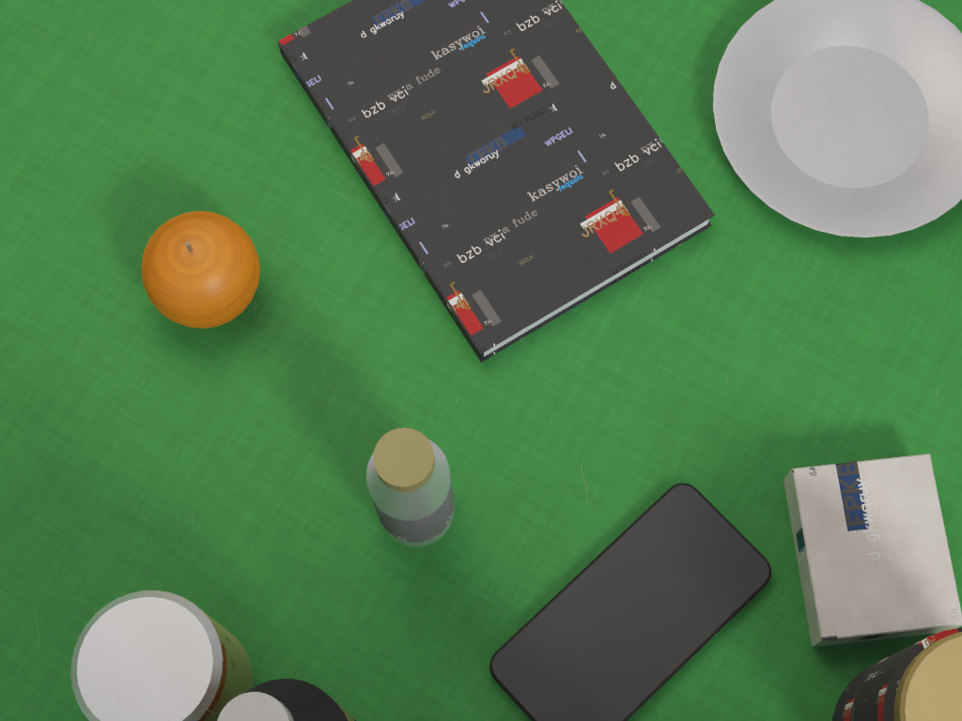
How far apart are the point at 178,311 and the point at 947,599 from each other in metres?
0.452

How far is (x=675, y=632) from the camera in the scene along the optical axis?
86.3 centimetres

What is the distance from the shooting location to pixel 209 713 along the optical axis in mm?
766

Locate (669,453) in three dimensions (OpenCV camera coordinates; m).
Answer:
(0.108, 0.054, 0.901)

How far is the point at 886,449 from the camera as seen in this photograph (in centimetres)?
90.0

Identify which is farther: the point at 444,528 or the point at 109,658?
the point at 444,528

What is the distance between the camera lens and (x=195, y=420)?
0.911m

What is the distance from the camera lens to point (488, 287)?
914 mm

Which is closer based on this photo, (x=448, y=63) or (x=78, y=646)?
(x=78, y=646)

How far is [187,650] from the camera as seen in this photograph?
0.762 metres

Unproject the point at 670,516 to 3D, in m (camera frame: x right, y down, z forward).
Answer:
(0.106, 0.088, 0.882)

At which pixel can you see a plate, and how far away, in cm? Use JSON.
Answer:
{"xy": [845, 113], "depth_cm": 96.0}

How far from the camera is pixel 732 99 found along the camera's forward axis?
0.952 metres

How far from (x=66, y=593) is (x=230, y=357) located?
16.4 cm

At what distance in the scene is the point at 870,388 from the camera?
0.911m

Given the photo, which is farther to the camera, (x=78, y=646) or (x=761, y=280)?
(x=761, y=280)

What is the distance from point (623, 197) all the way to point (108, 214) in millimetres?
311

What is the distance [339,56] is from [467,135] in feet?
0.311

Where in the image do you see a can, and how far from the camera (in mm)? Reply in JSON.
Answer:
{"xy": [157, 662], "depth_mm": 760}
